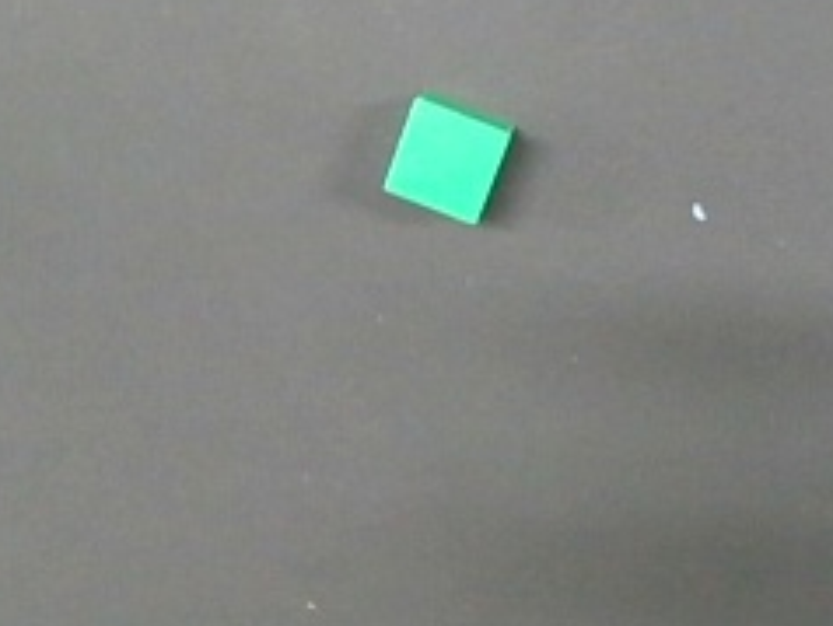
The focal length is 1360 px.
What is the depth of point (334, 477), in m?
0.549
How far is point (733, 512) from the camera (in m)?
0.548
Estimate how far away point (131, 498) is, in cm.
55.4
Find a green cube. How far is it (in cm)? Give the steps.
Position in the image: (446, 159)
Edge pixels: (428, 209), (466, 111)
Size in the image = √((466 - 428)² + (209 - 111)²) = 105 px
Actual size ≈ 3.7 cm
Distance = focal length × actual size / size in the image = 1360 × 3.7 / 105 = 47.9 cm
